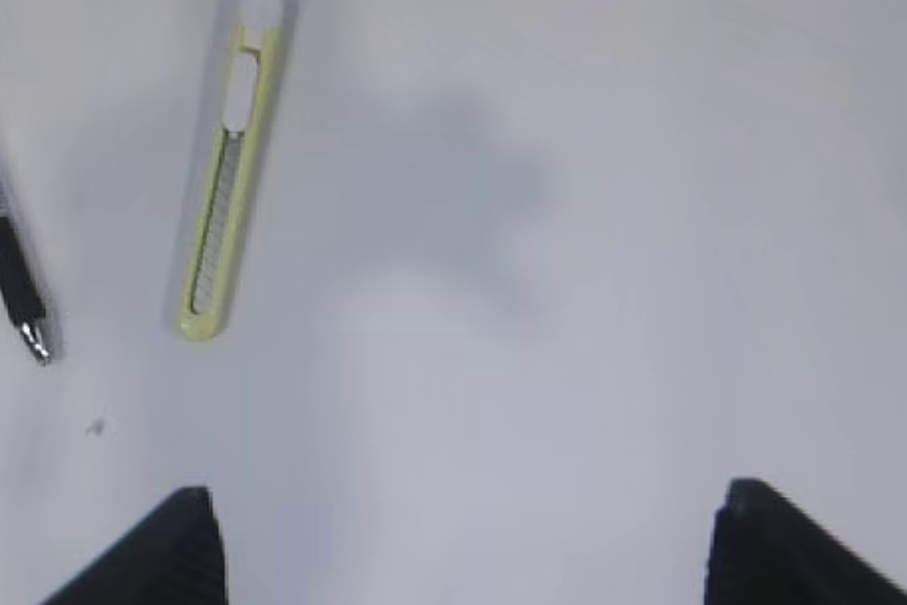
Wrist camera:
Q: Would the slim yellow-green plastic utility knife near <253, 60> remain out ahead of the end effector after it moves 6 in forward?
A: Yes.
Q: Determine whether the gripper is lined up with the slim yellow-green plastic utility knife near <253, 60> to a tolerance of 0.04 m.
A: No.
